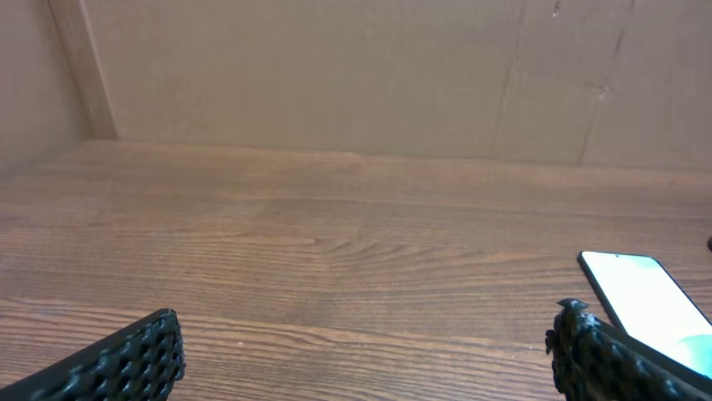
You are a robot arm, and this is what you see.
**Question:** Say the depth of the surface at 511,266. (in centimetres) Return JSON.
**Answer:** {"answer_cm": 37.0}

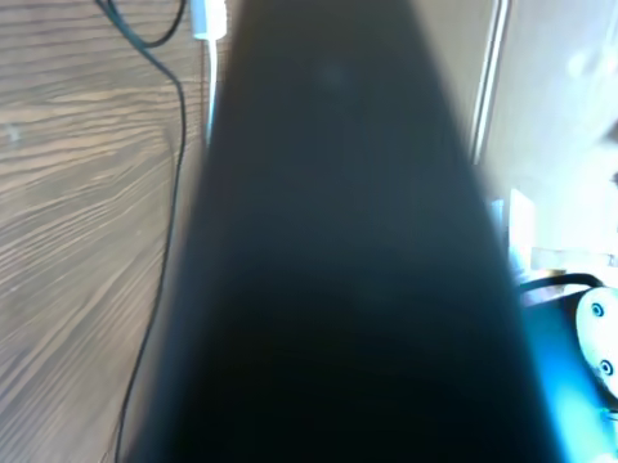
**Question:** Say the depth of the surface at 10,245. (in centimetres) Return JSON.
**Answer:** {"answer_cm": 26.1}

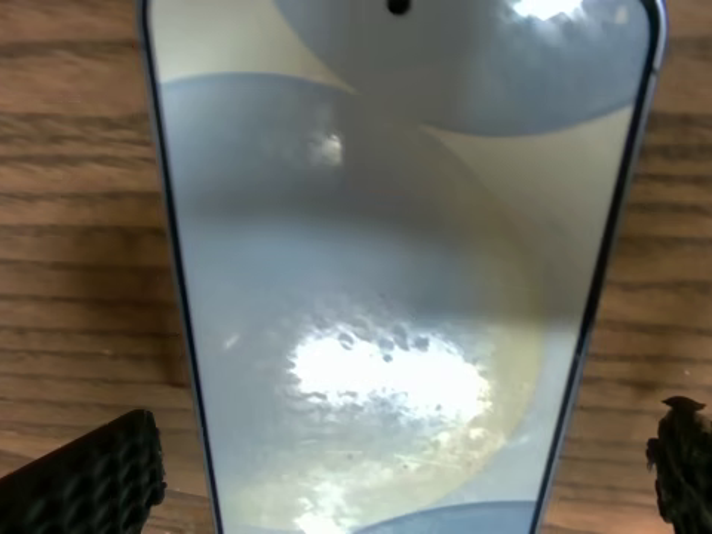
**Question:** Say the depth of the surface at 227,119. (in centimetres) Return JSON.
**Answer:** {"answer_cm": 7.8}

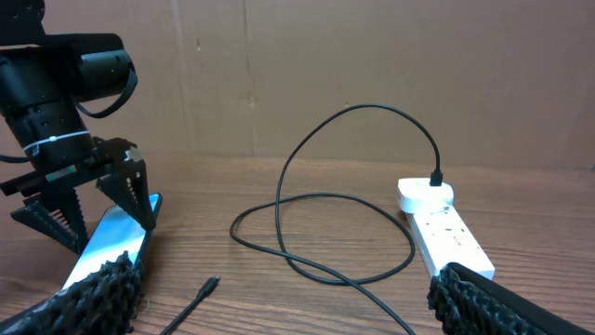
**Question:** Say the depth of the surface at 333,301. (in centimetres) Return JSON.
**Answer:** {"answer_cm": 30.6}

